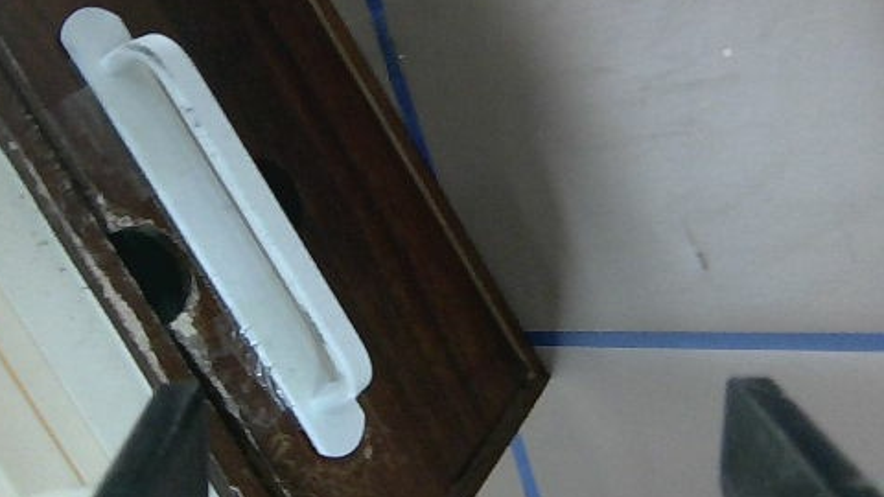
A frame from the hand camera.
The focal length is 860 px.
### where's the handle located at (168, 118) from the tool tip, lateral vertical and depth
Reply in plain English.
Seen from the gripper's frame, the fingertips reach the handle by moving 4.1 in to the left, 1.0 in up and 7.0 in forward.

